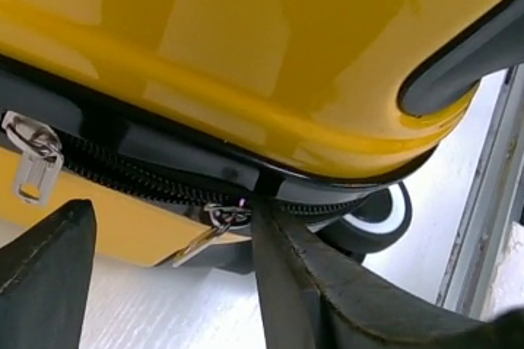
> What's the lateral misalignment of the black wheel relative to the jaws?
right by 3.8 in
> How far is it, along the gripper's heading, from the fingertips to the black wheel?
2.5 in
